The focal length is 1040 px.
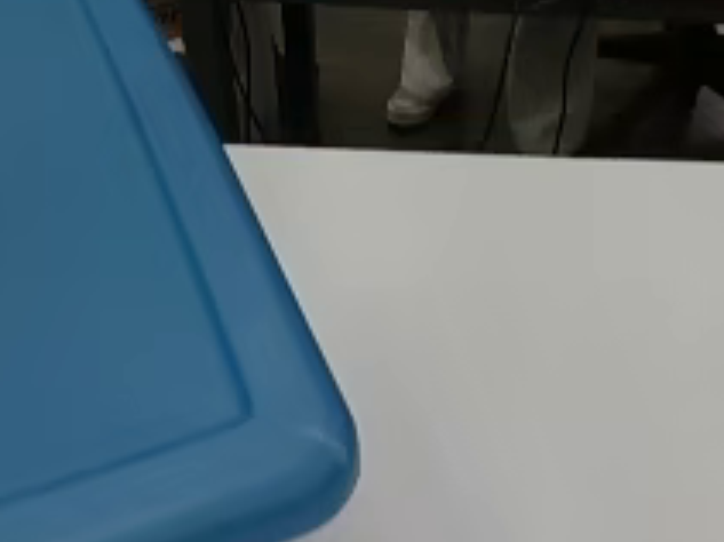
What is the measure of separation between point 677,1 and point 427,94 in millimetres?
862

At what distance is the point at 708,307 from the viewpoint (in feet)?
2.131

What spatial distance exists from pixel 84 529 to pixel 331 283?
0.405 meters

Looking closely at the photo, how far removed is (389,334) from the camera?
0.634 m

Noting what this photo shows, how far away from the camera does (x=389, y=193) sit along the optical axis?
0.735m

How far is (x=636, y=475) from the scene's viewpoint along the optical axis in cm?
55.8

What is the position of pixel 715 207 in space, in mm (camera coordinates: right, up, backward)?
(239, 43, -718)

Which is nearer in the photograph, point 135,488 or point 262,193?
point 135,488

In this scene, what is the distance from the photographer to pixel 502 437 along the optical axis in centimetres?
57.7

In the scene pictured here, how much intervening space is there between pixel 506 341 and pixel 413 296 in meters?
0.066

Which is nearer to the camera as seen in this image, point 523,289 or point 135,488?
point 135,488

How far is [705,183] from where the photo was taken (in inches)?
29.07

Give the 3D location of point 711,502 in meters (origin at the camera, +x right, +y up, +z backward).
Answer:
(0.178, -0.118, -0.546)

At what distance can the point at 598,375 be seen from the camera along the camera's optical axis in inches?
23.93

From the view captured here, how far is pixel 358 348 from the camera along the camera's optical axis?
2.055 ft

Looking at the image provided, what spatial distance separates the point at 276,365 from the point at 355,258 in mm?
376

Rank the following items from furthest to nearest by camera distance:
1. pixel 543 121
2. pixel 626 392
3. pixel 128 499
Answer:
pixel 543 121, pixel 626 392, pixel 128 499

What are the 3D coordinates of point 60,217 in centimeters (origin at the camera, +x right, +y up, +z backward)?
(-10.7, 1.9, -36.6)

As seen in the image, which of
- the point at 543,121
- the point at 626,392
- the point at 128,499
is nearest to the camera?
the point at 128,499

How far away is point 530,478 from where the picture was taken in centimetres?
55.7

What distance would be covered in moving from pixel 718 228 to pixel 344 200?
9.85 inches

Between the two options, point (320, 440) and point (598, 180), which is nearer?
point (320, 440)

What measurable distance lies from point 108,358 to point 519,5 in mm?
995
